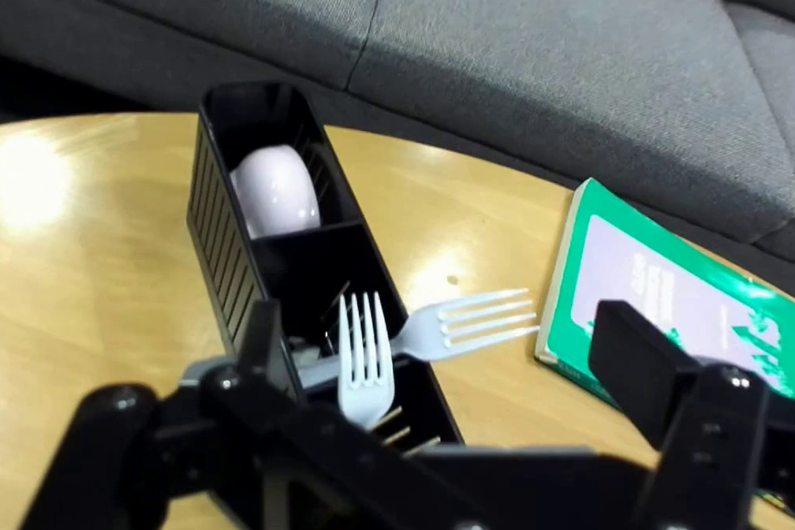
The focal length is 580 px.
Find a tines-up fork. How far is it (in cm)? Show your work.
Position in the image: (364, 392)
Opposite edges: (339, 361), (392, 361)
Apparent size = 392 - 339 = 53 px
Real size ~ 2.3 cm
Distance = focal length * real size / apparent size = 580 * 2.3 / 53 = 25.2 cm
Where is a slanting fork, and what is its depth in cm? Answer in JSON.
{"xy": [435, 333], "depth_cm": 24.9}
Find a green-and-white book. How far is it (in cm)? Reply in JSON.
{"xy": [692, 282], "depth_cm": 51.9}
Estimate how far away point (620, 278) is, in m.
0.489
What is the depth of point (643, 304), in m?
0.483
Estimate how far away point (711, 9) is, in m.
1.128
